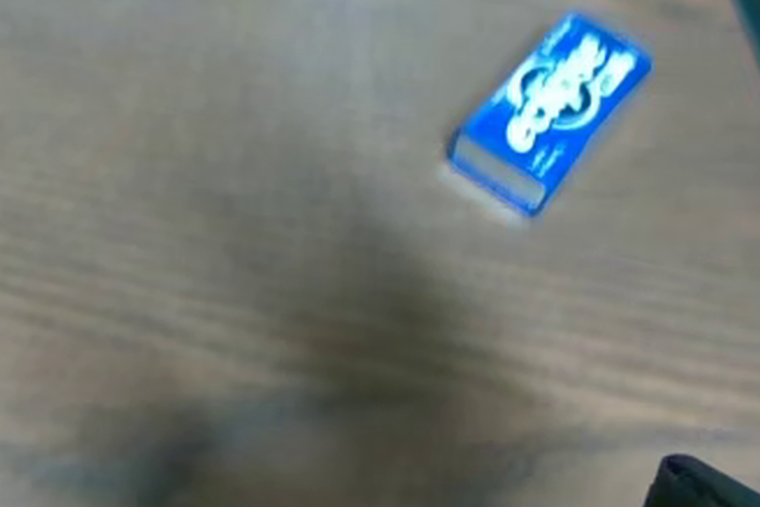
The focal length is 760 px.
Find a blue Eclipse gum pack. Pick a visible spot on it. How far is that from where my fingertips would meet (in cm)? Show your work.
Where the fingertips would meet: pixel (283, 494), depth ≈ 9.5 cm
Blue Eclipse gum pack: pixel (524, 135), depth ≈ 25.7 cm
Ahead = object depth - fingertip depth = 25.7 - 9.5 = 16.2 cm
Right of the fingertips ≈ 8.1 cm
Down from the fingertips ≈ -6.6 cm
Total distance = √(ahead² + right² + down²) = √(16.2² + 8.1² + (-6.6)²) = 19.3 cm
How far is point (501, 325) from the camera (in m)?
0.246
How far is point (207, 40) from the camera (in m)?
0.303
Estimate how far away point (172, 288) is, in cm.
24.8
